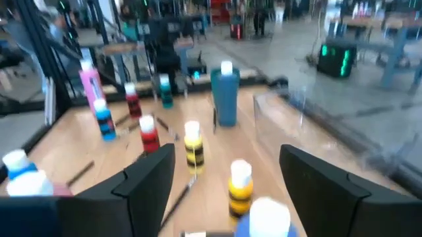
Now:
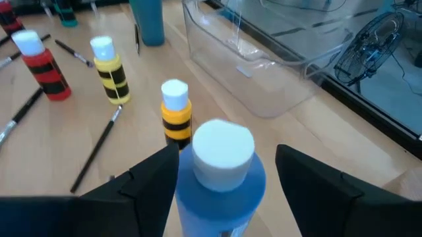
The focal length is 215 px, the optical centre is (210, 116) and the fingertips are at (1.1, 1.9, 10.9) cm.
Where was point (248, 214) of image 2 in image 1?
out of view
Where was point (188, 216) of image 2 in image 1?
out of view
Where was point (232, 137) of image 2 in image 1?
[274, 213]
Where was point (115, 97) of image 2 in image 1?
[193, 167]
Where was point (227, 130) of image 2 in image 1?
[272, 208]
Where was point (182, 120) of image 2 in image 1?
[245, 196]
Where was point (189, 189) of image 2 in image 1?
out of view
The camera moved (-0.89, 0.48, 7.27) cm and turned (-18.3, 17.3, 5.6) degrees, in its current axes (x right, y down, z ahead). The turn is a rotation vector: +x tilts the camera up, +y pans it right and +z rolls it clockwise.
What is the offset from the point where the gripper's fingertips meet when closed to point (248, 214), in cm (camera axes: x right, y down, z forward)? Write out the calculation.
Match in image 1: out of view, so can't triangulate
Depth by eye ≈ 9.6 cm
Right of the camera = (x − centre x) × depth ÷ focal length = (248 − 210) × 9.6 ÷ 215 = 1.7 cm
Down from the camera = (y − centre y) × depth ÷ focal length = (214 − 116) × 9.6 ÷ 215 = 4.4 cm
From the fingertips = (right, down, depth) − fingertips = (1.7, 4.4, 9.6) − (1.1, 1.9, 10.9) = (0.6, 2.5, -1.3) cm
Between the fingers? no
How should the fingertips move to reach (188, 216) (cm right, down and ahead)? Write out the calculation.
Match in image 1: out of view, so can't triangulate
Depth by eye ≈ 10.0 cm
Right of the camera = (x − centre x) × depth ÷ focal length = (188 − 210) × 10.0 ÷ 215 = -1.0 cm
Down from the camera = (y − centre y) × depth ÷ focal length = (216 − 116) × 10.0 ÷ 215 = 4.7 cm
From the fingertips = (right, down, depth) − fingertips = (-1.0, 4.7, 10.0) − (1.1, 1.9, 10.9) = (-2.1, 2.8, -0.9) cm
Between the fingers? no
